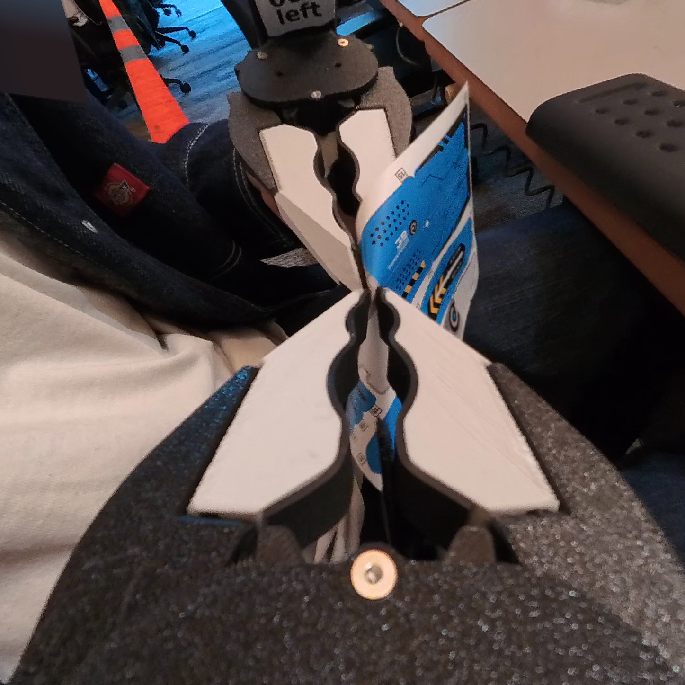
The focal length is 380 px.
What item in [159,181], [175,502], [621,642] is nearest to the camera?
[621,642]

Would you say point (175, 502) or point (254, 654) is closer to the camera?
point (254, 654)

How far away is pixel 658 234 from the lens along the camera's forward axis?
213 mm

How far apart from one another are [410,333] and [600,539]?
63 millimetres

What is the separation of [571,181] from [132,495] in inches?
13.47

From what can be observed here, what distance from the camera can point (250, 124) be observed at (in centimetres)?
18.9

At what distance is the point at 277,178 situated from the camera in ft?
0.57

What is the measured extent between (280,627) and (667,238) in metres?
0.28

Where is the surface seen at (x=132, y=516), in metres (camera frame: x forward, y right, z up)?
(0.067, -0.034, -0.028)

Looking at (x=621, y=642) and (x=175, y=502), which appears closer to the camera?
(x=621, y=642)

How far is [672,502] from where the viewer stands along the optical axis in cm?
20.7

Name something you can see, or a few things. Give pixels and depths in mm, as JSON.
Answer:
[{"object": "glossy sheet", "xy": [420, 235], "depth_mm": 155}]

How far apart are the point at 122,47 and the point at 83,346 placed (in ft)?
8.06

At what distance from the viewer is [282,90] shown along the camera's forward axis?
191 millimetres

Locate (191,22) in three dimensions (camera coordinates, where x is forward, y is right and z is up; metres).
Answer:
(4.142, -1.566, 3.422)

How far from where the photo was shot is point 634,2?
1.232ft

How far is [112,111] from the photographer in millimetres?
3063

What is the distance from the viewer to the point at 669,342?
0.29 meters
